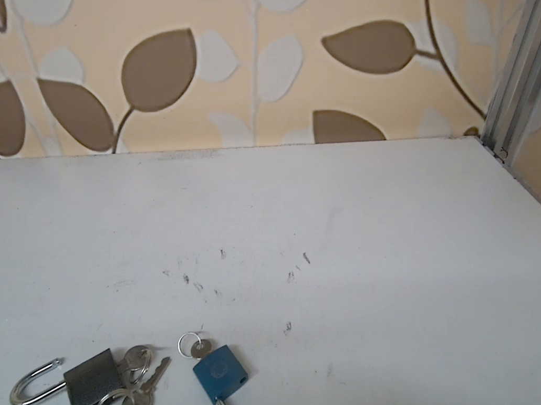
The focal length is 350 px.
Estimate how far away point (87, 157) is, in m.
0.450
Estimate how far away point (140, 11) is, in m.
0.391
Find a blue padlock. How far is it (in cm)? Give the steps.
Pixel: (219, 370)
Edges: (206, 355), (233, 392)
Size in the image = √((233 − 206)² + (392 − 355)²) = 46 px
Physical size ≈ 2.6 cm
Depth = focal length × physical size / size in the image = 350 × 2.6 / 46 = 19.8 cm
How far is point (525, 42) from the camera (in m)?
0.397
